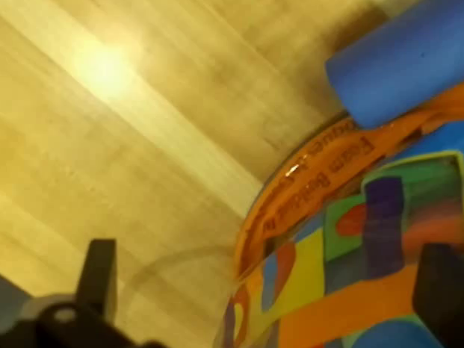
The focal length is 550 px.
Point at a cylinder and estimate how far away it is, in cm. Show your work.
Pixel: (436, 44)
Endpoints: (410, 8), (455, 84)
Span in the image = sqrt((455 - 410)^2 + (84 - 8)^2) = 88 px
Actual span: about 3.5 cm
Depth = focal length * actual span / span in the image = 550 * 3.5 / 88 = 21.9 cm
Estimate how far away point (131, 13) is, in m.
0.267
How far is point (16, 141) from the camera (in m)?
0.329
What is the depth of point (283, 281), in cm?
24.1
